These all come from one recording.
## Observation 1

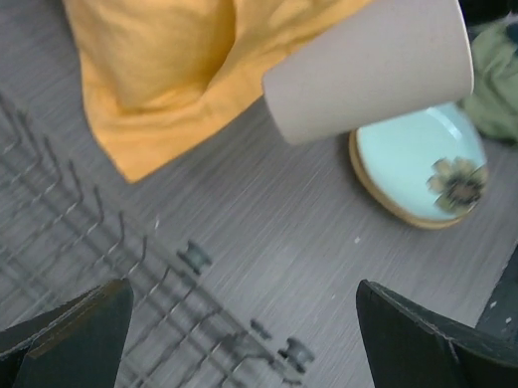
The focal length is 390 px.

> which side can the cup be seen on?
Right
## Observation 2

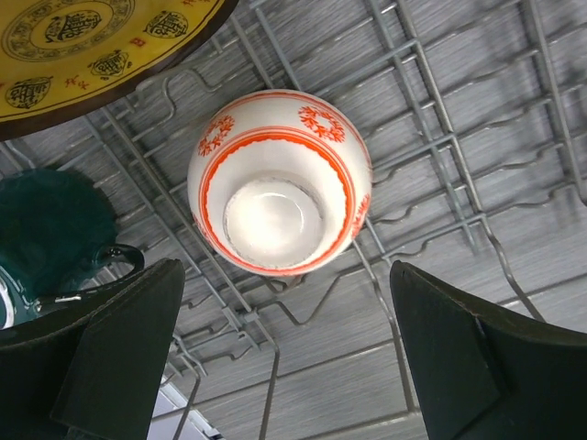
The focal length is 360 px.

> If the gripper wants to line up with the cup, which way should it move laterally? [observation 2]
Left
